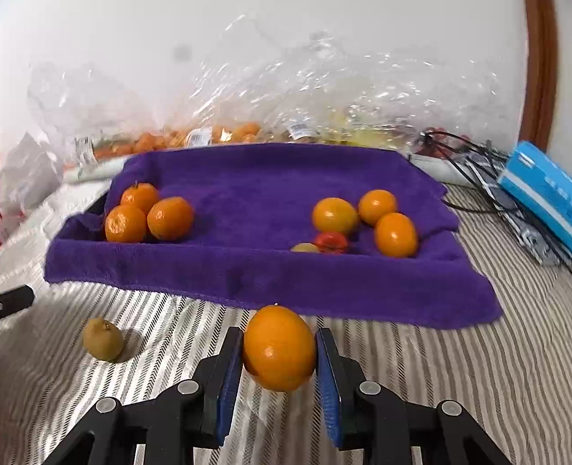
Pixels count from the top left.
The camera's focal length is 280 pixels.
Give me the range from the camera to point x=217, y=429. Approximately 5.9 centimetres
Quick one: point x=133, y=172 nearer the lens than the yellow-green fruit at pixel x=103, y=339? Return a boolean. False
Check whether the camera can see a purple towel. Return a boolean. True
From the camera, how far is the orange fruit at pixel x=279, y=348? Approximately 9.8 centimetres
